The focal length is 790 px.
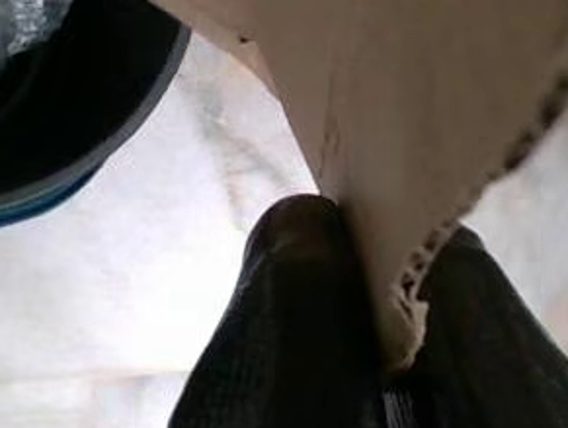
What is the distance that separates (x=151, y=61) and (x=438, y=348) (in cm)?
39.1

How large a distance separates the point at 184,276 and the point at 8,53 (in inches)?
11.41

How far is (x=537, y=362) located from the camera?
0.219ft

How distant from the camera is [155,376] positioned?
2.420ft

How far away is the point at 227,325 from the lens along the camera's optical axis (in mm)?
69

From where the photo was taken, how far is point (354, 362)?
0.213 feet

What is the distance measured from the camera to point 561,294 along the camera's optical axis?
956 millimetres

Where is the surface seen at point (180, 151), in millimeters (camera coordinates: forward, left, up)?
(725, 97, 57)

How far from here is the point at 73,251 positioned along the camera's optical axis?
68.9 cm

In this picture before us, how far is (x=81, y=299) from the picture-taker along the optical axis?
697 millimetres

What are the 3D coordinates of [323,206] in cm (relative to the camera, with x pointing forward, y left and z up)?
(8.3, -0.4, 0.1)

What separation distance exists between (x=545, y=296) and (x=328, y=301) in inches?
36.63

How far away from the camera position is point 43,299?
0.68m

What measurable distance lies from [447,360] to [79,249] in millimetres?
654

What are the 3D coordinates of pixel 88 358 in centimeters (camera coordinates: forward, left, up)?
(70.7, 17.6, -13.0)

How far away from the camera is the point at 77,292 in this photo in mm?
695
